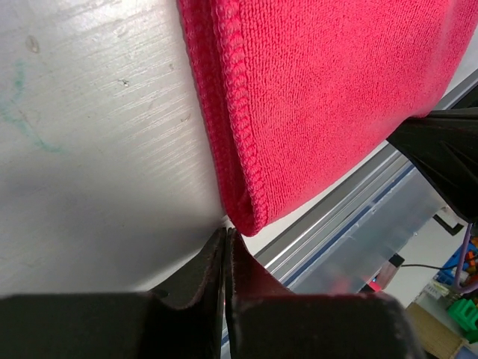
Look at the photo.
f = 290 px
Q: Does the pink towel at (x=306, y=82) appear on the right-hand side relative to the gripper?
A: Yep
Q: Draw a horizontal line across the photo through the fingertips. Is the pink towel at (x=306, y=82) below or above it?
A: Above
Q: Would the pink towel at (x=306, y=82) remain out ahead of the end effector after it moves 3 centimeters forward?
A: Nope
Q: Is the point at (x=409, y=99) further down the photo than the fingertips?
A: Nope
